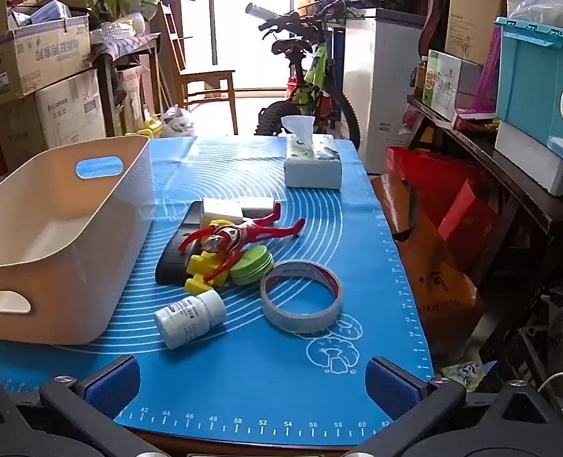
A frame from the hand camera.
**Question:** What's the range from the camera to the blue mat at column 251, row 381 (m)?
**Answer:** Close to 0.273m.

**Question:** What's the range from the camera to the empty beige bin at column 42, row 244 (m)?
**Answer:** Close to 0.434m.

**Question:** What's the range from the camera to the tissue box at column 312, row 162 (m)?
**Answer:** Close to 0.542m.

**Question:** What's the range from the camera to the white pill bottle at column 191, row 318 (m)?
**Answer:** Close to 0.291m.

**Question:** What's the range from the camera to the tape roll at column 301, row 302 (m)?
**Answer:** Close to 0.354m.

